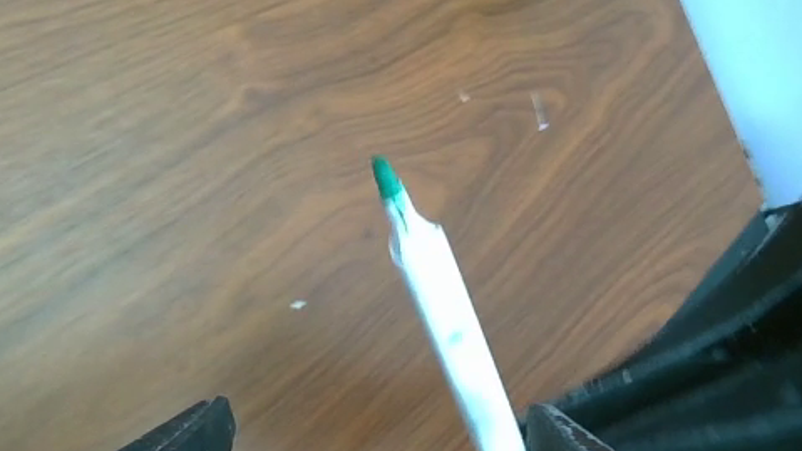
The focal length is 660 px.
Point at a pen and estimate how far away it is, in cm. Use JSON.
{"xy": [422, 254], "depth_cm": 13.9}
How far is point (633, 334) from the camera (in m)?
0.441
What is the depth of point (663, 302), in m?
0.466
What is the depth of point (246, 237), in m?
0.289
